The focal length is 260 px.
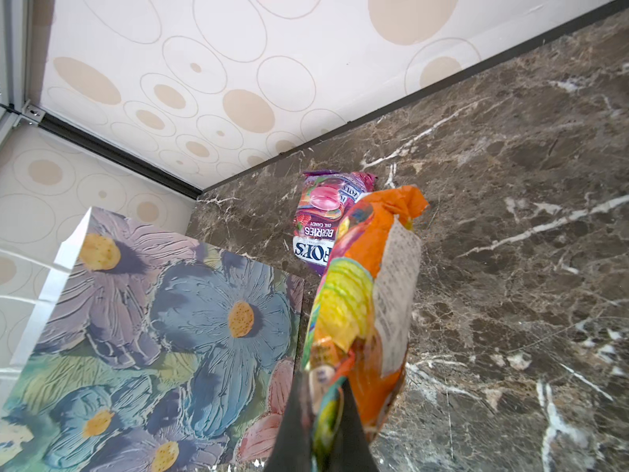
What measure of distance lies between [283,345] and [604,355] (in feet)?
1.007

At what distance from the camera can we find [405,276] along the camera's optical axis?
0.107 meters

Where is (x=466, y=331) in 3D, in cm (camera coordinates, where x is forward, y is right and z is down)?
(24.8, 14.5, 8.5)

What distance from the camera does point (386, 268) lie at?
10.3 centimetres

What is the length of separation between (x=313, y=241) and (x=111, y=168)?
0.693 m

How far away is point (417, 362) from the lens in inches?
10.53

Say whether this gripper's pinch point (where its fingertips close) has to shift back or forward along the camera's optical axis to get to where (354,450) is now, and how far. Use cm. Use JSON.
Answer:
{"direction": "back", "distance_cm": 3.3}

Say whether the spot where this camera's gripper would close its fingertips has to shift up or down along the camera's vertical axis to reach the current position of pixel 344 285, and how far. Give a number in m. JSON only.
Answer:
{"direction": "up", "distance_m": 0.034}

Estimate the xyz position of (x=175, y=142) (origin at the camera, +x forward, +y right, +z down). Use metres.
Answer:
(0.668, -0.346, -0.219)

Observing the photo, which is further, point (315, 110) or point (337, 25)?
point (315, 110)

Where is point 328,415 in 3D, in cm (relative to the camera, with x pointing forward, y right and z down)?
(7.2, 0.4, 4.5)

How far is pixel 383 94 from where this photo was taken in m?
0.436

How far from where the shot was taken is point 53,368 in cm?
17.9

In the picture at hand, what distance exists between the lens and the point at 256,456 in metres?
0.306

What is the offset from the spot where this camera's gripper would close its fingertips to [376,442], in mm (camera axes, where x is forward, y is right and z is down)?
(175, 61, 148)

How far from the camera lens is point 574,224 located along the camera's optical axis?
0.221 meters

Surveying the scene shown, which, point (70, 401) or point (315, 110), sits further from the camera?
point (315, 110)

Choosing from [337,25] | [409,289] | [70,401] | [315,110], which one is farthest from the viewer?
[315,110]

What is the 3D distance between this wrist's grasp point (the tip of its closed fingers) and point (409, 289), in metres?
0.048

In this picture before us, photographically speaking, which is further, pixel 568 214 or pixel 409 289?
pixel 568 214

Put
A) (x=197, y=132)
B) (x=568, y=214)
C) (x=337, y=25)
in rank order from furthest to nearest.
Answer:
(x=197, y=132), (x=337, y=25), (x=568, y=214)

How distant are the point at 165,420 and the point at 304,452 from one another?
24.2 centimetres

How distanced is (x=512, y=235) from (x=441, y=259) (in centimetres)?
6.7

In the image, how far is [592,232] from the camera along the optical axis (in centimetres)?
21.2

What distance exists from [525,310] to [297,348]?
0.276 metres

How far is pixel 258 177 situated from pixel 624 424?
24.17 inches

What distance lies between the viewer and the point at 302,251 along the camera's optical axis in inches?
15.34
